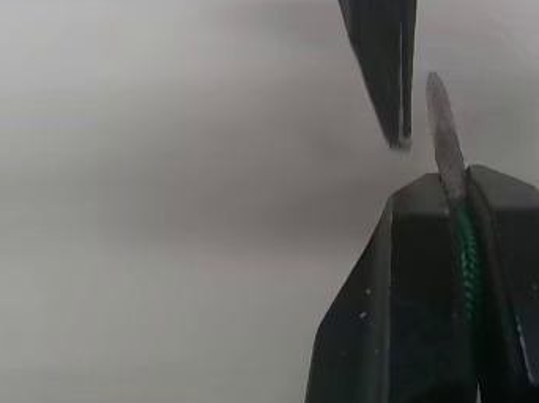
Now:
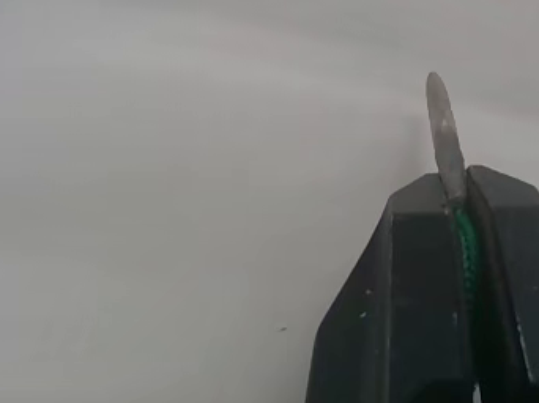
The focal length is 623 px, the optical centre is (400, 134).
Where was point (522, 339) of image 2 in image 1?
on the gripper
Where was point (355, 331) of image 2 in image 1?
on the gripper
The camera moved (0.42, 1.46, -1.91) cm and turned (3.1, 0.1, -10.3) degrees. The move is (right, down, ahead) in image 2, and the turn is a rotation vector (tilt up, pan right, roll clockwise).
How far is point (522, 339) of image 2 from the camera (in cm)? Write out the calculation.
Match in image 1: it moves with the camera, so can't triangulate
Depth ~ 6.2 cm
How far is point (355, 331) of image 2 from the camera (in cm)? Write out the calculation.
Match in image 1: it moves with the camera, so can't triangulate
Depth ~ 6.4 cm
